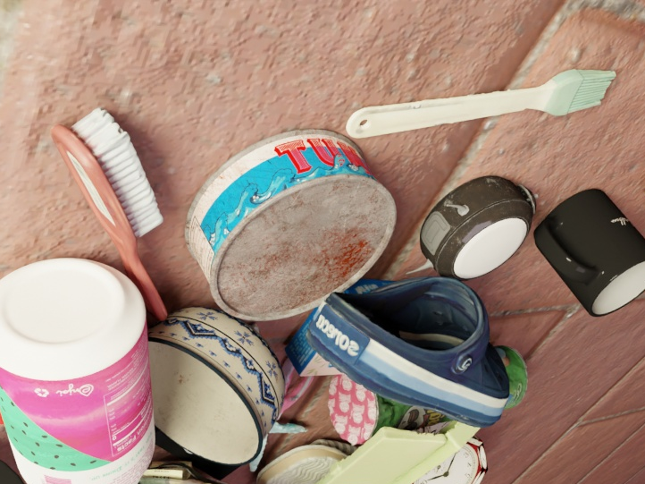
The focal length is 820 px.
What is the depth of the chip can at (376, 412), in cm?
83.0
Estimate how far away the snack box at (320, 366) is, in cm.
70.9
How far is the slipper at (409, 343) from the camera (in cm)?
62.1
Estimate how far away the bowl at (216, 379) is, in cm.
56.6
